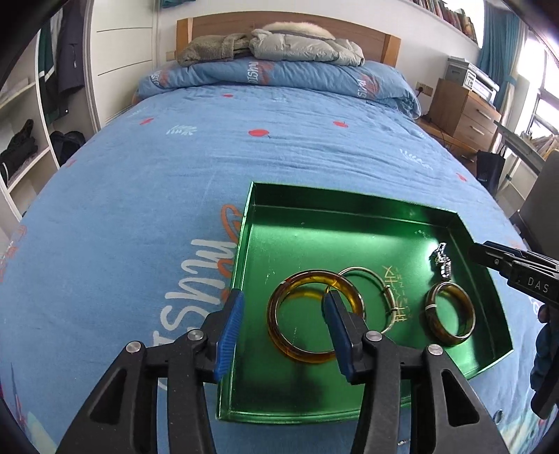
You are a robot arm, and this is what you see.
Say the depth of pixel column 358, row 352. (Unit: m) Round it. The camera is 0.07 metres from pixel column 358, row 352.
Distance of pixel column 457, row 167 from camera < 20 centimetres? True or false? false
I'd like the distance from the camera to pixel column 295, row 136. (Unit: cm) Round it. 41 centimetres from the camera.
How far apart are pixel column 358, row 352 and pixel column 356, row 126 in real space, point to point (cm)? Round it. They're about 61 centimetres apart.
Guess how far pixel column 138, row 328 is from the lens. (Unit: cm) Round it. I'd estimate 14 centimetres.
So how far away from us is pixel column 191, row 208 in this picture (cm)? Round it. Roughly 24 centimetres.
